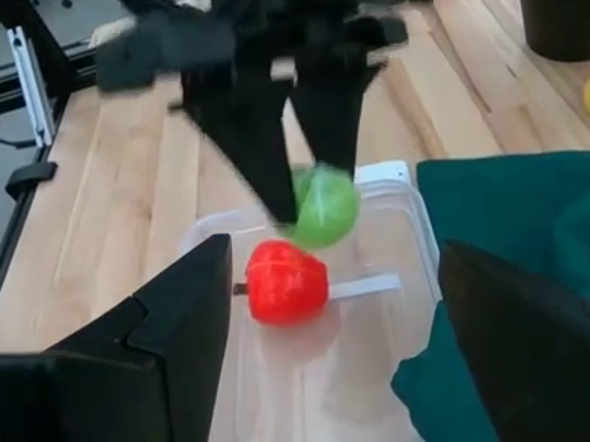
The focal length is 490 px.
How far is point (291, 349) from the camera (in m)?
0.341
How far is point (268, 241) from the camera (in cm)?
35.0
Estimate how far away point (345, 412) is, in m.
0.304
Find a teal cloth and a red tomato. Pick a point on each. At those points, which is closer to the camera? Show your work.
Teal cloth: at (554, 209), depth ≈ 35.6 cm
Red tomato: at (286, 277), depth ≈ 32.3 cm
Compare the depths: 32.3 < 35.6
Answer: red tomato
